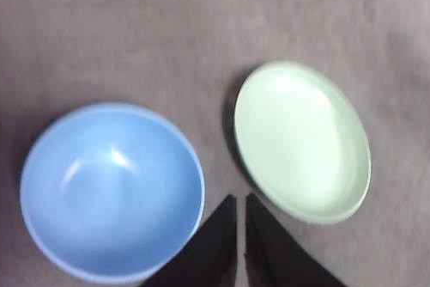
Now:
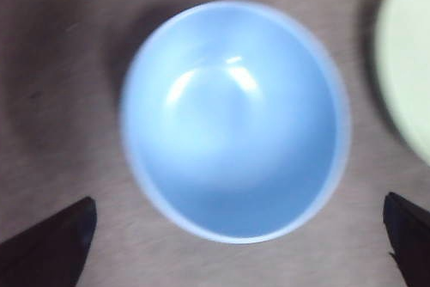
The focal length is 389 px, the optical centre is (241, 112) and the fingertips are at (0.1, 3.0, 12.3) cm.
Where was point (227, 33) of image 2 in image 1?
[106, 129]
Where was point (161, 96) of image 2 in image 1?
[55, 183]
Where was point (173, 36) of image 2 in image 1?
[60, 136]
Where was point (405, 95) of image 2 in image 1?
[264, 166]
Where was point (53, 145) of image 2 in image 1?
out of view
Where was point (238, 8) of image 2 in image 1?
[114, 111]
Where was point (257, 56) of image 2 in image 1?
[133, 144]
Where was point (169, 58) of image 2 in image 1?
[59, 153]
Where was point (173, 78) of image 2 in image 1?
[65, 168]
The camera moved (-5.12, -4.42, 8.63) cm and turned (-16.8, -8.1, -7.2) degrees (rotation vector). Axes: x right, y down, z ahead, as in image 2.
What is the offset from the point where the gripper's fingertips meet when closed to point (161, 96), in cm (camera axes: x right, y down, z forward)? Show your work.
Same point in image 1: (55, 183)
Lens distortion: small
Corrected for the turn = (55, 183) rotated by (16.8, 8.1, 7.2) degrees = (119, 48)
Parallax in y = 48 - 96 = -48 px
Pixels from centre = 48 - 112 = -64 px
Depth = (focal length * move down - pixels from centre * move ahead) / parallax = (389 * (-4.42) - (-64) * 8.63) / (-48) = (-1719.38 - (-552.32)) / (-48) = -1167.06 / (-48) = 24.3 cm
Right of the camera = (x - centre x) * depth / focal length = (161 - 241) * 24.3 / 389 = -5.0 cm
Down from the camera = (y - centre y) * depth / focal length = (96 - 112) * 24.3 / 389 = -1.0 cm
From the fingertips = (right, down, depth) - fingertips = (-5.0, -1.0, 24.3) - (0.1, 3.0, 12.3) = (-5.1, -4.0, 12.0) cm
Between the fingers? no
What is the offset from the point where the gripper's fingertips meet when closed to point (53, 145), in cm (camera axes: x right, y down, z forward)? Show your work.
Same point in image 1: out of view, so can't triangulate
Depth by eye: about 22.9 cm
Right of the camera = (x - centre x) * depth / focal length = (53 - 241) * 22.9 / 389 = -11.1 cm
Down from the camera = (y - centre y) * depth / focal length = (145 - 112) * 22.9 / 389 = 1.9 cm
From the fingertips = (right, down, depth) - fingertips = (-11.1, 1.9, 22.9) - (0.1, 3.0, 12.3) = (-11.2, -1.1, 10.6) cm
Between the fingers? no
